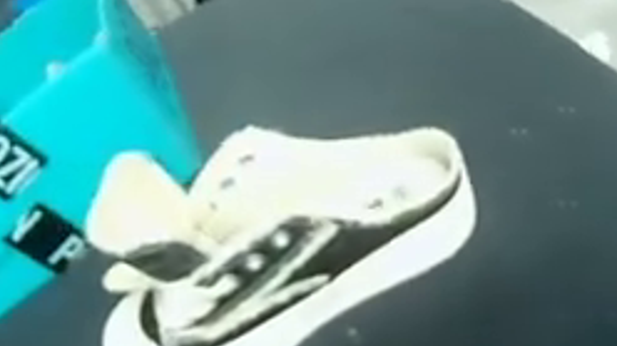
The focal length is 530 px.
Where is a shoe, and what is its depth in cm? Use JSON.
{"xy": [289, 230], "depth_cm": 25.9}
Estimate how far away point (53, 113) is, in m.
0.386
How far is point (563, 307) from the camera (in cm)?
26.3
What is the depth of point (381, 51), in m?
0.477
